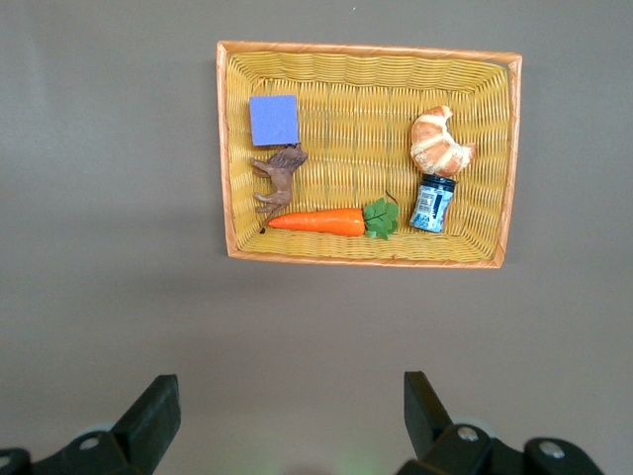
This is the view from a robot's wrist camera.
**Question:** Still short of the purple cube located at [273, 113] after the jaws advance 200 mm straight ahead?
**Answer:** yes

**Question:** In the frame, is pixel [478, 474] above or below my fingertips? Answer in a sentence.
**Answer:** In the frame, pixel [478, 474] is below the fingertips.

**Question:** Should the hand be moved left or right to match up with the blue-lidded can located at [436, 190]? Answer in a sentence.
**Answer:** To line up with the blue-lidded can located at [436, 190], the gripper must shift right.

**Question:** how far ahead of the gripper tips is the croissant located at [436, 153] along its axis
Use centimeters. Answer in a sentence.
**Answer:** The forward offset of the croissant located at [436, 153] from the gripper's fingertips along the gripper's pointing direction is 37.6 cm.

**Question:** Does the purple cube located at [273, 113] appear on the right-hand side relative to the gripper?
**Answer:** no

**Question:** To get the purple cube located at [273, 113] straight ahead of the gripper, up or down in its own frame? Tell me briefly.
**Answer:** You'd move up.

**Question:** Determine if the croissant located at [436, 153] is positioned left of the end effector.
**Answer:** no

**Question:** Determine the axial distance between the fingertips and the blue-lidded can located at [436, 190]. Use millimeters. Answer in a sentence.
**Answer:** In the pointing direction, the distance still to close between the jaws and the blue-lidded can located at [436, 190] is 383 mm.

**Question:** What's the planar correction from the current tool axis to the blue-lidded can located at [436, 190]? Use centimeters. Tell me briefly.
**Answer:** Shift 18.0 cm right and 8.4 cm up.

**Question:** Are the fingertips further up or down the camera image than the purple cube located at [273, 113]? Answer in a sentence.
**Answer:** The fingertips are further down in the camera image.

